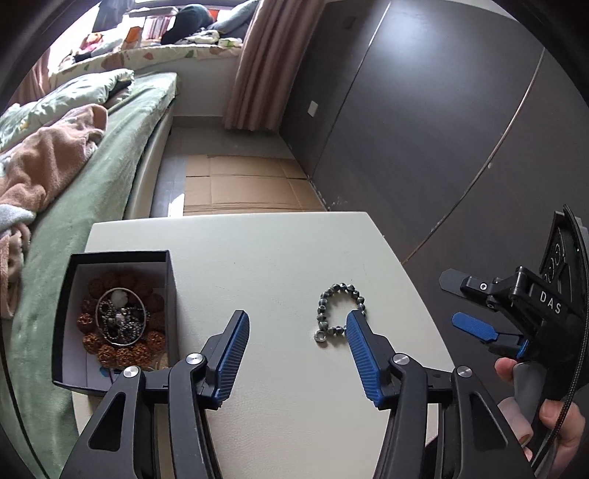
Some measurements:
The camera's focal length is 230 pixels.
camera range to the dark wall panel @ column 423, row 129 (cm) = 55.7
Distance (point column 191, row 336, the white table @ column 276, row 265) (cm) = 12.5
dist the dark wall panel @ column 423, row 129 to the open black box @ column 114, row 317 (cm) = 83.3
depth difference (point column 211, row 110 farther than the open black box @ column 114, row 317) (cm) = 116.2
